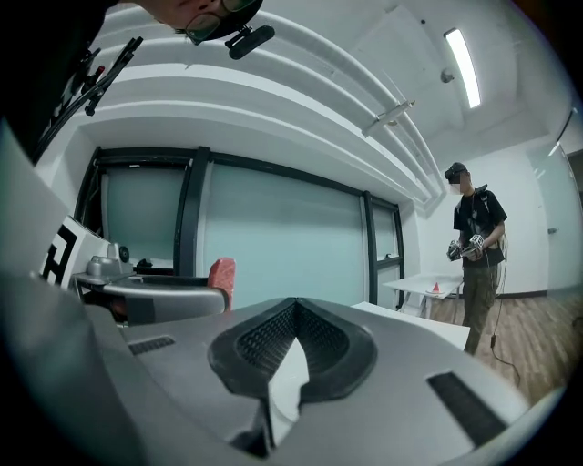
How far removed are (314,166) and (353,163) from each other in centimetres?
33.9

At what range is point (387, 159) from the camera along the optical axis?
1.18 meters

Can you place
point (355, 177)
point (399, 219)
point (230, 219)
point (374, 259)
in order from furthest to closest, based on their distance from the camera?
point (399, 219) > point (374, 259) > point (355, 177) > point (230, 219)

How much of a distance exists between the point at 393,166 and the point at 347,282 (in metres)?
1.38

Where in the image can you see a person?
(473, 255)

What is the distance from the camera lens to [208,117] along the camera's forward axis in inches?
21.01

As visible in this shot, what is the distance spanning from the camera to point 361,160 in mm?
1125

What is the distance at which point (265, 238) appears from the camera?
3.145 feet

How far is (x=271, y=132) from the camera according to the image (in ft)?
2.29

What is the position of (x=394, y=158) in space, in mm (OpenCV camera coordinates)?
(1136, -829, 1244)

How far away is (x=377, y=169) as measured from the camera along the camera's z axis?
4.128 ft

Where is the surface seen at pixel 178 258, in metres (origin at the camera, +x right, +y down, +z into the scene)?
(-0.624, 0.145, 0.614)

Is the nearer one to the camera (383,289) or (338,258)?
(338,258)

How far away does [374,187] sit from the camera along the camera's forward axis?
1.36 metres

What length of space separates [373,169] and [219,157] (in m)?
1.36

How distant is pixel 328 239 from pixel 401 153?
1.13 meters

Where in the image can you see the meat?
[222,272]

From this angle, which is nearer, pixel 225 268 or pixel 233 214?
pixel 225 268

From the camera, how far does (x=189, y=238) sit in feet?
2.12
